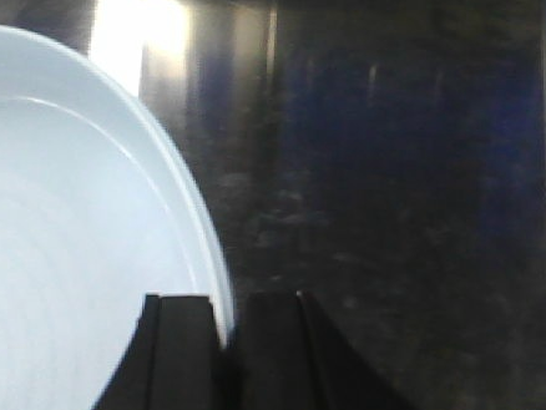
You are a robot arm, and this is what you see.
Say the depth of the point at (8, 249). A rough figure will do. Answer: 173 millimetres
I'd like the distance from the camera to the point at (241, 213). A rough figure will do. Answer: 382 millimetres
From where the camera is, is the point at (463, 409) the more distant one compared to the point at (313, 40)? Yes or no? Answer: No
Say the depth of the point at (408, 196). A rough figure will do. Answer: 368 millimetres
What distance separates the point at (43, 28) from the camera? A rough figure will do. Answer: 498 millimetres
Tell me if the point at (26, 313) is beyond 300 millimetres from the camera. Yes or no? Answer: No
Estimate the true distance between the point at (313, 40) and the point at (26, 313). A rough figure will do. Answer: 343 millimetres
